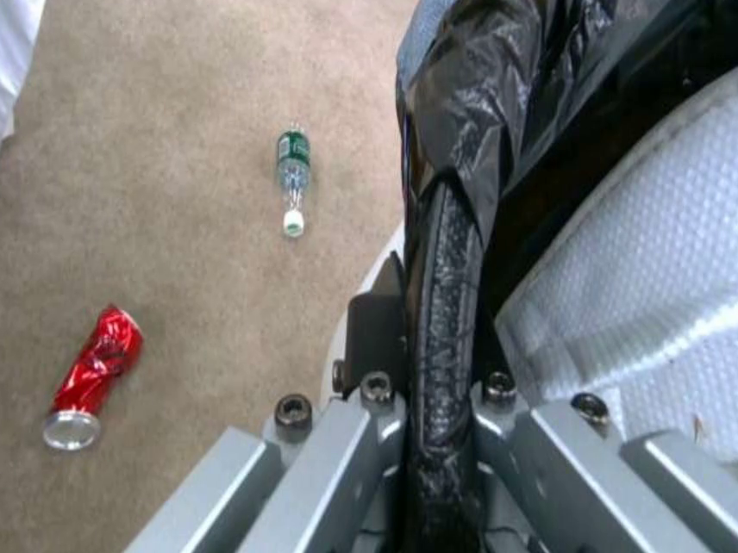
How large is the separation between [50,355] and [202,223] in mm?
242

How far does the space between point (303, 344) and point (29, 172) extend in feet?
1.387

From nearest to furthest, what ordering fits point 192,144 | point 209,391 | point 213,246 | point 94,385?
point 94,385, point 209,391, point 213,246, point 192,144

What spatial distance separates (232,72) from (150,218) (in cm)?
33.7

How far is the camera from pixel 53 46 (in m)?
0.706

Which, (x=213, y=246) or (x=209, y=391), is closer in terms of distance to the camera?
(x=209, y=391)

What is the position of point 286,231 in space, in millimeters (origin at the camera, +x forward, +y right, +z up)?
(700, -137, 56)

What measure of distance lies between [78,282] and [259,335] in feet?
0.775

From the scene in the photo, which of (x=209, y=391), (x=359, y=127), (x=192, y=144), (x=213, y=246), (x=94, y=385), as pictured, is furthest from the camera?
(x=359, y=127)

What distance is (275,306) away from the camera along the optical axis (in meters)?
0.645

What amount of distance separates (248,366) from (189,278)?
0.435 feet

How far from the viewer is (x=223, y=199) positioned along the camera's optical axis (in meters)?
0.698

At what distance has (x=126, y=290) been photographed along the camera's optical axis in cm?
56.4

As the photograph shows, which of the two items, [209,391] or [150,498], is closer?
[150,498]

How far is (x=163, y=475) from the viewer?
1.581 ft

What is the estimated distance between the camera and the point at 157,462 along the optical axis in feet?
1.595

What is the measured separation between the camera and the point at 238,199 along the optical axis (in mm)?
711

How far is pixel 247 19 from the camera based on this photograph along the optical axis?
3.163 ft

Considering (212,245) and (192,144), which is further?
(192,144)

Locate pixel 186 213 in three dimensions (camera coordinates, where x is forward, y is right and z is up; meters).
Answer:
(0.658, -0.285, 0.074)

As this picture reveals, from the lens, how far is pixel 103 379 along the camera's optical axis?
1.556ft

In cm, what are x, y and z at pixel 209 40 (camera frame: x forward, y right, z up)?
(87.3, -33.1, 36.6)

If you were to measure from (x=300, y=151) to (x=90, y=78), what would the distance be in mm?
358
